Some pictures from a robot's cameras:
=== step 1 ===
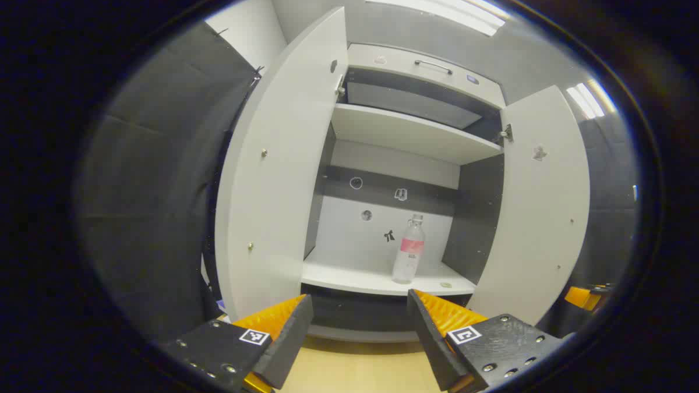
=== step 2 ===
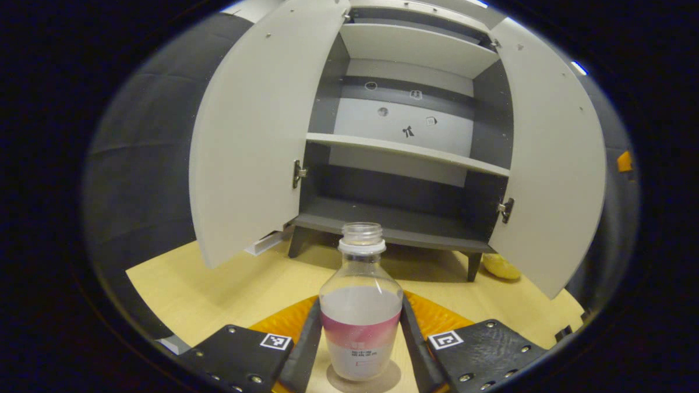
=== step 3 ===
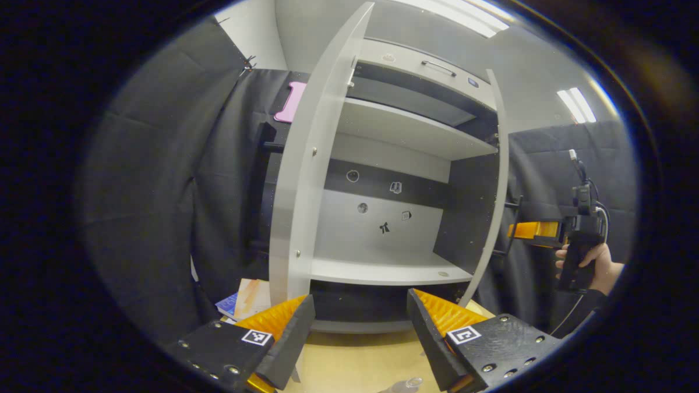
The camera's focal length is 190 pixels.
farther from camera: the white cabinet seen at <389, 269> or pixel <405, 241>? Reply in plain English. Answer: Pixel <405, 241> is the farther one.
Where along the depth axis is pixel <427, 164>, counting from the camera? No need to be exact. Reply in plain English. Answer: It's roughly 732 millimetres from the lens.
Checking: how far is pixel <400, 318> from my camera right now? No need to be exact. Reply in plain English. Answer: Somewhere near 481 millimetres.
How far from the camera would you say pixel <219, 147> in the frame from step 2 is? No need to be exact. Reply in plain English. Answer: 168 millimetres.
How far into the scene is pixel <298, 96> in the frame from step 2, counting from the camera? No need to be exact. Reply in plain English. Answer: Pixel <298, 96> in the frame from step 2 sits about 304 millimetres away.
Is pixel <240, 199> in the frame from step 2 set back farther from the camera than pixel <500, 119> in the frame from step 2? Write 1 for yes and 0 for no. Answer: 0
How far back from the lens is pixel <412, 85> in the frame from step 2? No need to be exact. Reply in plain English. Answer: Looks like 567 millimetres.
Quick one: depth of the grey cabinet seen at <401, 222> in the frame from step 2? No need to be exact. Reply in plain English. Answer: The camera is 489 millimetres from the grey cabinet seen at <401, 222> in the frame from step 2.
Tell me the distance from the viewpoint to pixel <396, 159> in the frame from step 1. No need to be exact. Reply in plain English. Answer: About 684 millimetres from the camera.
